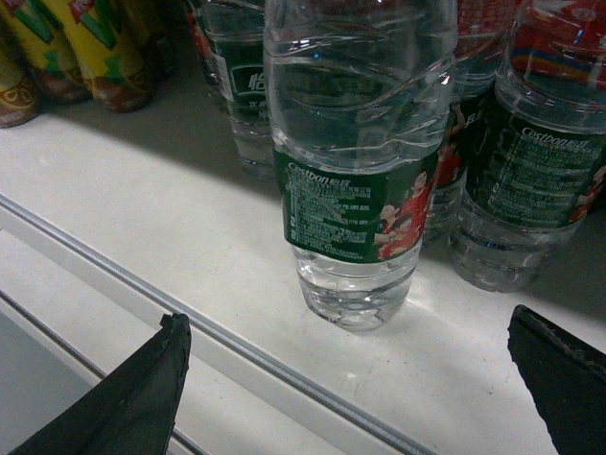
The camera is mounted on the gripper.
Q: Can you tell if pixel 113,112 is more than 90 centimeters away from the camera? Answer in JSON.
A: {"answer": false}
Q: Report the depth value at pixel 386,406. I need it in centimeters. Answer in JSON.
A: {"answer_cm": 19.2}
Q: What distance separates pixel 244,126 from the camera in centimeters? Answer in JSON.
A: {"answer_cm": 28.6}
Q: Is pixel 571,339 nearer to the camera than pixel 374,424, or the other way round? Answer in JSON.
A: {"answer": "pixel 571,339"}
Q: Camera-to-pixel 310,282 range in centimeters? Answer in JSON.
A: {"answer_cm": 20.1}
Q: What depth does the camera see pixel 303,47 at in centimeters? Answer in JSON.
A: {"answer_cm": 11.7}
